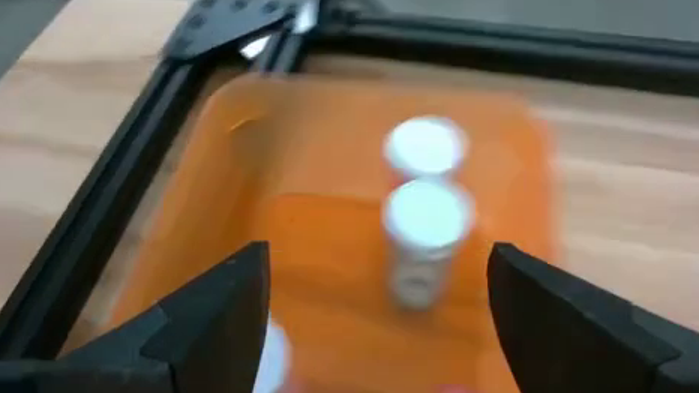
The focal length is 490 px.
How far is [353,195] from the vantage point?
23.6cm

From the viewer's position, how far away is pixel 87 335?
20.5 cm

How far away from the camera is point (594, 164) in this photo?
24.0 cm

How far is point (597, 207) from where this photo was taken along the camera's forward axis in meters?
0.227

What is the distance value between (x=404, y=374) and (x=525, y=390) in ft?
0.350

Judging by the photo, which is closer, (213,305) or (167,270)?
(213,305)

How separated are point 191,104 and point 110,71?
0.227 feet

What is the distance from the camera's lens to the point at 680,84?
0.258 m

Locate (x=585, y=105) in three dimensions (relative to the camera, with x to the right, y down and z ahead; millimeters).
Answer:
(126, -49, 261)

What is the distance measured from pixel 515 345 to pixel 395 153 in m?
0.092

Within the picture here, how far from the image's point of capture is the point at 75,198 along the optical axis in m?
0.220

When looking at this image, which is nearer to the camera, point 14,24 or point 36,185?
point 36,185

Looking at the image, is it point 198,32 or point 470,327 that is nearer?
point 470,327

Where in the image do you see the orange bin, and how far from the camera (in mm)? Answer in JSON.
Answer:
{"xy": [300, 234], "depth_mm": 226}

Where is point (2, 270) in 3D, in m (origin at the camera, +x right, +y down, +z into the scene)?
(-0.163, 0.035, 0.223)

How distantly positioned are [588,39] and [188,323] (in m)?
0.274

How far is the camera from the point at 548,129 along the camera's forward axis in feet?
0.831

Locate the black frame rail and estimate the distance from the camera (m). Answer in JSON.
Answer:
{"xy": [243, 15], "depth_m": 0.280}

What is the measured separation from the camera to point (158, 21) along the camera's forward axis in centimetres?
31.9
